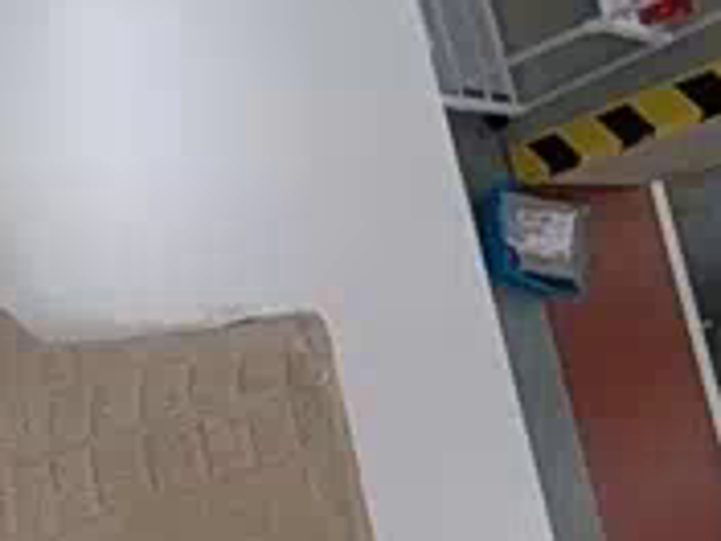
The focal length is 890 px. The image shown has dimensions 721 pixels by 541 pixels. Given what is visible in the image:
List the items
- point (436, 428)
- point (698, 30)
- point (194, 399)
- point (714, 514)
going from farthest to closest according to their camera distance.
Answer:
point (714, 514) > point (698, 30) > point (436, 428) > point (194, 399)

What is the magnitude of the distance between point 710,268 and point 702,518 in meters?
0.95

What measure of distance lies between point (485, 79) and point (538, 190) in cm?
39.4

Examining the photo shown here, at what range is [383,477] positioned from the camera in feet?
1.59

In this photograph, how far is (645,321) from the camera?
2.71 m

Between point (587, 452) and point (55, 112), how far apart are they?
2.07 meters

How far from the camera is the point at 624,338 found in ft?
8.50

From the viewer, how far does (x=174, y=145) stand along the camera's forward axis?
1.441 feet

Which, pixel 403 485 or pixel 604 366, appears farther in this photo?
pixel 604 366

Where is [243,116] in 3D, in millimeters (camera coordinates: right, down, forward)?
(-64, -83, 480)

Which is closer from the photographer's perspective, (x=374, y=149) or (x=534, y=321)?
(x=374, y=149)

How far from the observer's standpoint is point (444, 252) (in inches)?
22.70

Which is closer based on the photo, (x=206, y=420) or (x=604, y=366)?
(x=206, y=420)

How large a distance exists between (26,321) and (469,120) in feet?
6.47

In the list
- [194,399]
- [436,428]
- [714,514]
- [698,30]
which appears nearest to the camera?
[194,399]

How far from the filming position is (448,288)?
1.869ft

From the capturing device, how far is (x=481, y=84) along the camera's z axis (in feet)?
7.13

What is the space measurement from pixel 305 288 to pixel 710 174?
3.29 m

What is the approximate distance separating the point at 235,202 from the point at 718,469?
272.7 cm

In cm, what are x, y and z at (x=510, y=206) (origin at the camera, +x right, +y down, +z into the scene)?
(34.1, -14.5, 213.1)

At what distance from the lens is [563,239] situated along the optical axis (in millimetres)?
2152

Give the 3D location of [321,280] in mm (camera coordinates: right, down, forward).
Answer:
(-23, 6, 489)

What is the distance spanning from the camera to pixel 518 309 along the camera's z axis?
218.9cm
